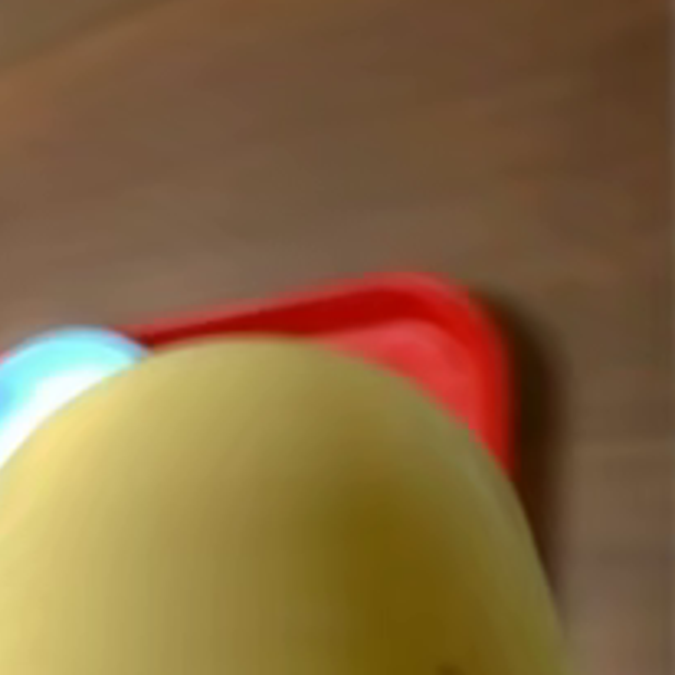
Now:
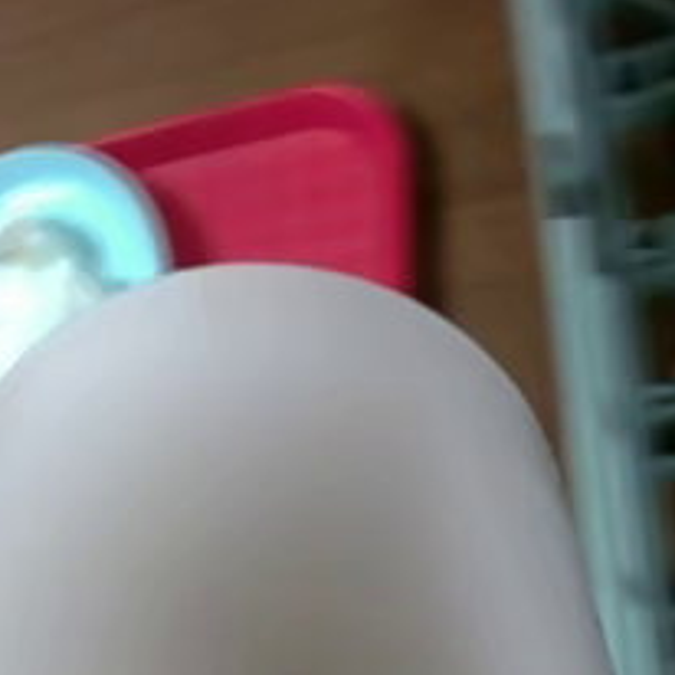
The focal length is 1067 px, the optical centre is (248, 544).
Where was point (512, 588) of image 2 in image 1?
moved
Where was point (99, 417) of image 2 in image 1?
moved
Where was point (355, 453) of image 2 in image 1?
moved
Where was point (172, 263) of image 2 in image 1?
hidden
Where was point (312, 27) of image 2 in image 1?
[404, 189]
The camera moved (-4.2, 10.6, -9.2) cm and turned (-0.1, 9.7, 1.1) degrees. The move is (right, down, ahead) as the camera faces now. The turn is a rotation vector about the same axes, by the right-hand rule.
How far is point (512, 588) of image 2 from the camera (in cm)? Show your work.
In image 1: it moved, so can't triangulate
Depth by eye ≈ 8.4 cm
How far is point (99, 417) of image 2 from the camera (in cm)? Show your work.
In image 1: it moved, so can't triangulate
Depth by eye ≈ 8.8 cm
